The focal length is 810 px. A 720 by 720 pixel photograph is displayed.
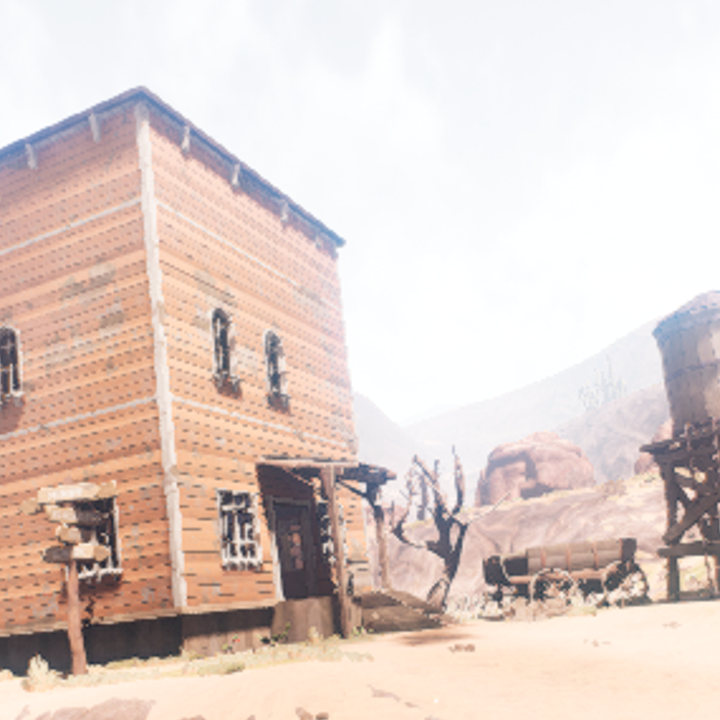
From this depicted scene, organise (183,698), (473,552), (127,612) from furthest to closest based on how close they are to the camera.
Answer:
(473,552) → (127,612) → (183,698)

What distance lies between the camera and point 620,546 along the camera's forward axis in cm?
1753

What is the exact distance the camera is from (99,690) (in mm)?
9296

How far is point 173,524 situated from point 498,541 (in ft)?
82.4

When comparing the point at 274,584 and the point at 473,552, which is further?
the point at 473,552

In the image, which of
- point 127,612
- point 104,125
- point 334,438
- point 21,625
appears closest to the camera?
point 127,612

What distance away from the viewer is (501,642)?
13082 millimetres

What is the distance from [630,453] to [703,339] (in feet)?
171

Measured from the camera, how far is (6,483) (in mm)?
17032

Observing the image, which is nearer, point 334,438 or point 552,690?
point 552,690

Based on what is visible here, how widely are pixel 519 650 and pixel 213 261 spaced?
1065cm

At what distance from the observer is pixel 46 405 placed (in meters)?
16.9

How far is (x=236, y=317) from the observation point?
1859 cm

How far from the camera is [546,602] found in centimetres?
1611

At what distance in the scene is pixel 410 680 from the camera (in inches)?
355

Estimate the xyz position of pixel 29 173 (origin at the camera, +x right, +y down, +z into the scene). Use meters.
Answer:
(-6.98, -3.74, 18.52)

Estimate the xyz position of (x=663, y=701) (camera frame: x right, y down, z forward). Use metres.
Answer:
(3.55, 4.00, 8.76)

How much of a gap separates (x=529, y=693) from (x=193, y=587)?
7887 millimetres

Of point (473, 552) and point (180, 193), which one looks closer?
point (180, 193)

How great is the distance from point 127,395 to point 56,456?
2113 millimetres

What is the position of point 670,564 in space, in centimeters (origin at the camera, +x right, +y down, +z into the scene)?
(673, 447, 1666)

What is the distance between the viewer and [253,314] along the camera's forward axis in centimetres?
1928

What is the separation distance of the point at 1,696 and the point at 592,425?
70.0m
